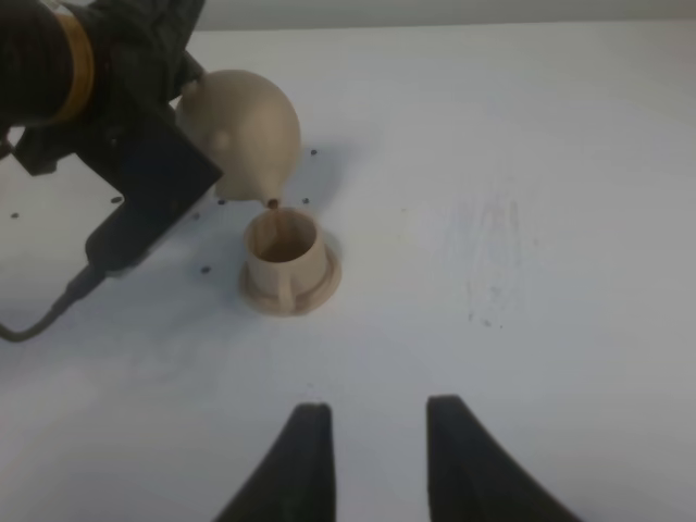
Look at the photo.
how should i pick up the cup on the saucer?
grab it by the handle or gently around its sides, keeping it upright.

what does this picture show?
a robot arm tipping a tan vessel over a matching cup and saucer on a white table.

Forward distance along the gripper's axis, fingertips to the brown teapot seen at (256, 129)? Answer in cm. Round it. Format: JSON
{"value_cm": 25}

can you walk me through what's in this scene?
a black robot arm on the left is holding a tan rounded vessel tipped over a tan cup on a saucer. the white tabletop has some small dark specks around the cup and faint scuff marks off to the right. two dark gripper fingers poke in at the bottom of the view.

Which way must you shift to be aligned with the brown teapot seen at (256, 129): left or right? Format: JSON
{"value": "left"}

